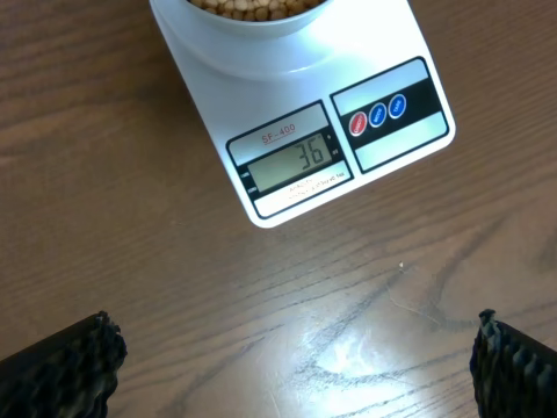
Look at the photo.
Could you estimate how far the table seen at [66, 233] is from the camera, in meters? 0.257 m
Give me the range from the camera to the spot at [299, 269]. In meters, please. 0.260 m
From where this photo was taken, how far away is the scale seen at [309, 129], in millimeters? 239 mm
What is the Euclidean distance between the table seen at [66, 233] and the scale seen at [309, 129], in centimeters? 17.4 cm
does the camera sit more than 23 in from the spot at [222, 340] No
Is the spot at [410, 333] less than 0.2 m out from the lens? No
